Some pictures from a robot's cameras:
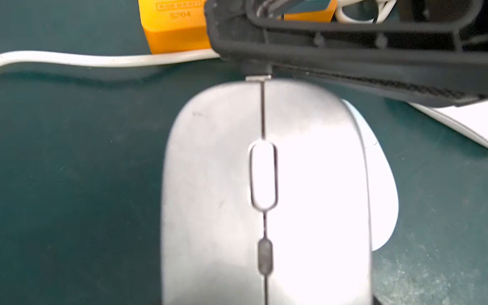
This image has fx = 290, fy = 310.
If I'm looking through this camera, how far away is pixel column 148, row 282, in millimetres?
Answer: around 188 millimetres
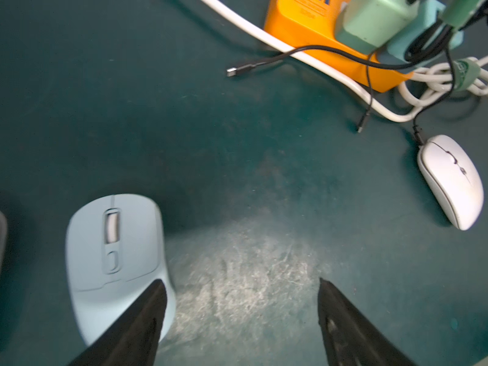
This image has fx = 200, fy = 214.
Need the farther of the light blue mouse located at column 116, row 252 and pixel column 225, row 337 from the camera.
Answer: pixel column 225, row 337
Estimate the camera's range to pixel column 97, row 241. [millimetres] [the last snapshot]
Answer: around 129 millimetres
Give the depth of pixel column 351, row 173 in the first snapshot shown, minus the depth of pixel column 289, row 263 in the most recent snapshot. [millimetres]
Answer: -117 millimetres
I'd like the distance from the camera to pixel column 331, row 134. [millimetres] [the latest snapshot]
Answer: around 214 millimetres
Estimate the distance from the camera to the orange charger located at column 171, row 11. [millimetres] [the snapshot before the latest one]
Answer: around 216 millimetres
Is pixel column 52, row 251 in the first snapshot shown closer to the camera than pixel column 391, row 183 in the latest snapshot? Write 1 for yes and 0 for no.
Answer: 1
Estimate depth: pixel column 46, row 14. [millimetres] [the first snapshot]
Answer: around 243 millimetres
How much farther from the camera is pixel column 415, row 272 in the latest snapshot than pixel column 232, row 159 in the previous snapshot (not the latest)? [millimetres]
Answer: 158 millimetres
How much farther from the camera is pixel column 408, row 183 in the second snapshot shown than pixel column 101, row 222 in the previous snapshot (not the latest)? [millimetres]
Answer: 42 millimetres
